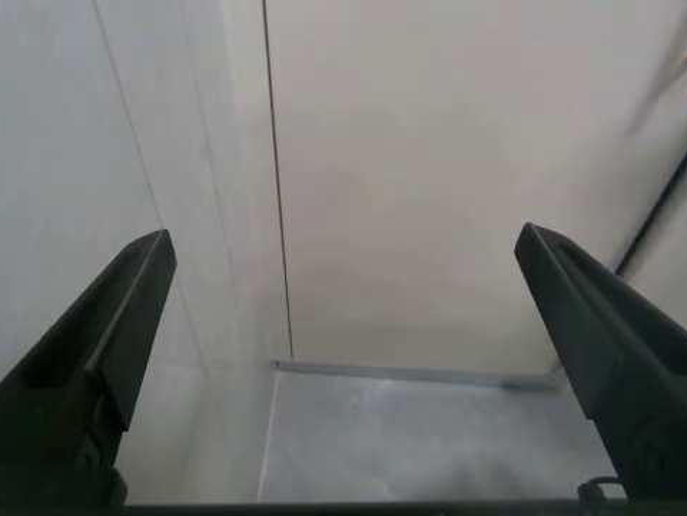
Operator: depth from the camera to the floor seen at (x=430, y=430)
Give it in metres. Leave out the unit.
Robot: 0.740
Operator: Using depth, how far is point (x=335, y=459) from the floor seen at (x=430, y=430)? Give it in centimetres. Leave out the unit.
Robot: 15.8
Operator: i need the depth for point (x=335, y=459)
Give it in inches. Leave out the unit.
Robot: 27.3
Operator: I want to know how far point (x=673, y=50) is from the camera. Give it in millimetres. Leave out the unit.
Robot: 400
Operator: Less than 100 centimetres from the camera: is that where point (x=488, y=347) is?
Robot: yes
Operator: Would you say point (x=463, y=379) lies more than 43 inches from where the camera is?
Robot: no
